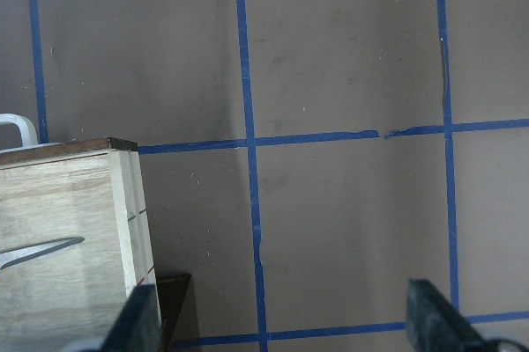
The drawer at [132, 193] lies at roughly 34.4 centimetres from the camera.
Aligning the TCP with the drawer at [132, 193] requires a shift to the left.
